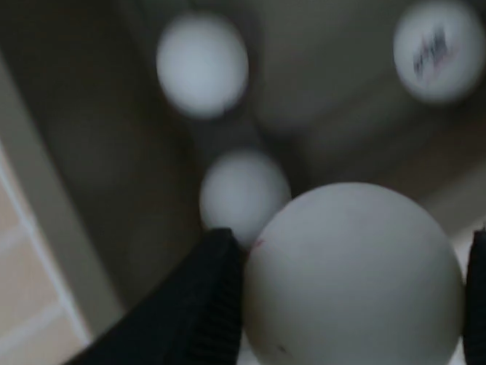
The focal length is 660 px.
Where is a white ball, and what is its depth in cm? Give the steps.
Position in the image: (352, 272)
Opposite edges: (244, 276), (460, 276)
Span in pixels = 460 - 244 = 216 px
Real span ≈ 3.6 cm
Distance from the camera = focal length × real span / span in pixels = 660 × 3.6 / 216 = 11.0 cm
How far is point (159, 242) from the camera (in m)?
0.25
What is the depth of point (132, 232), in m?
0.24
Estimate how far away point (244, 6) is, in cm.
30.9
